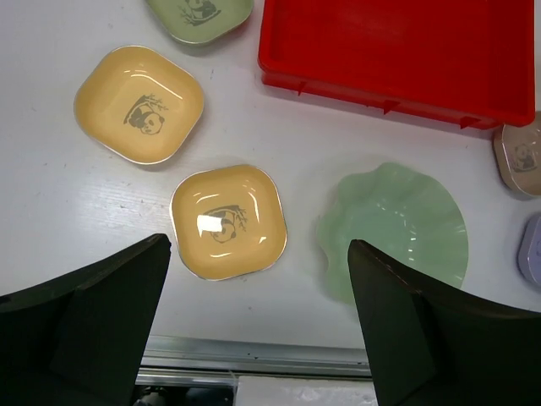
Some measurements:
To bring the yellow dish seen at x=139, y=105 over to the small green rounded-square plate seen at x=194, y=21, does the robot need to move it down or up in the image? Up.
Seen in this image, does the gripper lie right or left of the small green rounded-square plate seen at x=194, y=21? Right.
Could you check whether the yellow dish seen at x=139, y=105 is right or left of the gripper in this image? Left.
